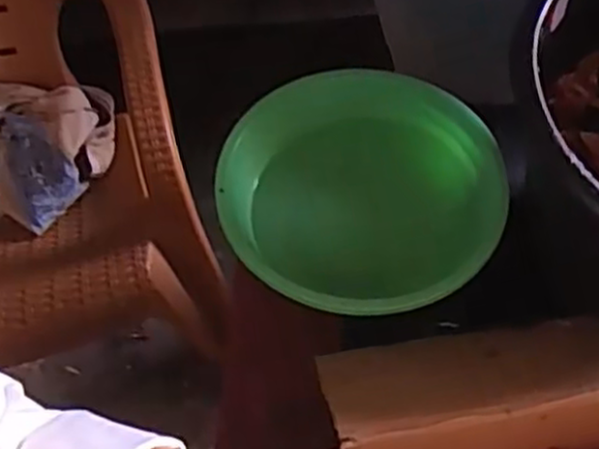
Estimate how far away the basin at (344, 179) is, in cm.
63.1
